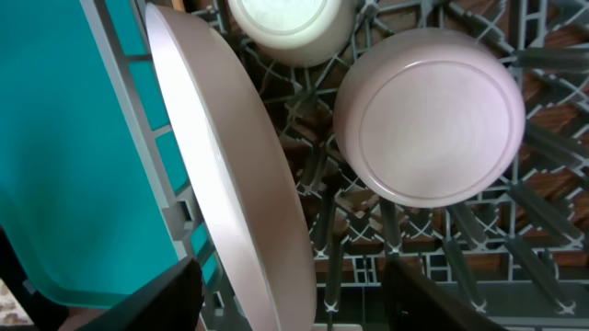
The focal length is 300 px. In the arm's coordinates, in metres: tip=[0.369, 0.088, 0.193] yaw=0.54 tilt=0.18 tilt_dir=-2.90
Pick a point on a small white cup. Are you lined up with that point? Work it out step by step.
Small white cup: at (299, 28)
Where the gripper would land: (329, 128)
Error right in the picture ≈ -0.012 m
Error up in the picture ≈ 0.076 m
Picture right, in the arm's axes = (cos(yaw), sin(yaw)) = (cos(0.54), sin(0.54)) = (0.858, 0.514)
Picture up, in the arm's axes = (-sin(yaw), cos(yaw)) = (-0.514, 0.858)
Move = error right × picture right + error up × picture up = -0.012 × (0.858, 0.514) + 0.076 × (-0.514, 0.858) = (-0.049, 0.059) m
Target = tip + move = (0.369, 0.088) + (-0.049, 0.059) = (0.320, 0.147) m
Length of the move = √((-0.049)² + 0.059²) = 0.077 m
Lined up (within 0.02 m)? 0.077 ≥ 0.02, so no
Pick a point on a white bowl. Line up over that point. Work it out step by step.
White bowl: at (430, 114)
Where the gripper would land: (329, 128)
Error right in the picture ≈ 0.060 m
Error up in the picture ≈ 0.033 m
Picture right, in the arm's axes = (cos(yaw), sin(yaw)) = (cos(0.54), sin(0.54)) = (0.858, 0.514)
Picture up, in the arm's axes = (-sin(yaw), cos(yaw)) = (-0.514, 0.858)
Move = error right × picture right + error up × picture up = 0.060 × (0.858, 0.514) + 0.033 × (-0.514, 0.858) = (0.035, 0.059) m
Target = tip + move = (0.369, 0.088) + (0.035, 0.059) = (0.404, 0.147) m
Length of the move = √(0.035² + 0.059²) = 0.069 m
Lined up to begin with (within 0.02 m)? 0.069 ≥ 0.02, so no
